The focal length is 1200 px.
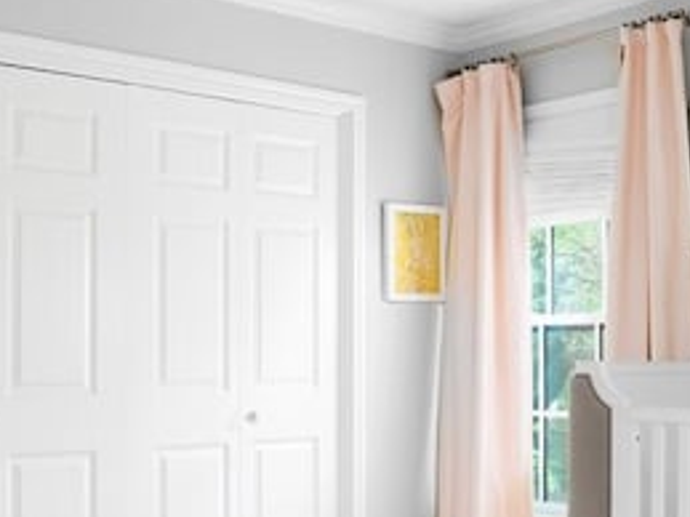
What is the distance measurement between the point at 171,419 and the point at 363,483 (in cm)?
83

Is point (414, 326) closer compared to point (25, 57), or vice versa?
point (25, 57)

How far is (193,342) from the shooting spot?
408 centimetres

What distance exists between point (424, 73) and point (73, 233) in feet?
5.30

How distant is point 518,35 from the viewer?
458cm

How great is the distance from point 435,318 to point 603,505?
5.19 feet

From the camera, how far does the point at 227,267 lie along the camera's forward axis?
13.7ft

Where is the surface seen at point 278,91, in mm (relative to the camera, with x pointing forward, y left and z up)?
(4307, 233, 583)

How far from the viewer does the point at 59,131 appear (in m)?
3.82

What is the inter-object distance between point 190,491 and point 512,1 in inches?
82.0

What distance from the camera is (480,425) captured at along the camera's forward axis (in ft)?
14.4

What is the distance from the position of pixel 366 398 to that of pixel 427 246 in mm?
653

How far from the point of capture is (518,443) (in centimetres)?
437

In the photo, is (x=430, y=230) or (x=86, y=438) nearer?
(x=86, y=438)

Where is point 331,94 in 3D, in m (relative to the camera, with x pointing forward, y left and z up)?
(4.44, 0.05, 0.59)

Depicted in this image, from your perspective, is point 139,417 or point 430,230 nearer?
point 139,417

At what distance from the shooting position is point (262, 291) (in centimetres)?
427

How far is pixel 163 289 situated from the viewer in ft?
13.2

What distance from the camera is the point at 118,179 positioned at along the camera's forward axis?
3927mm

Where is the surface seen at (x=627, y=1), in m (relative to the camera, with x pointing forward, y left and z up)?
(4.17, -0.97, 0.88)

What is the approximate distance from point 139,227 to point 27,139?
451 mm
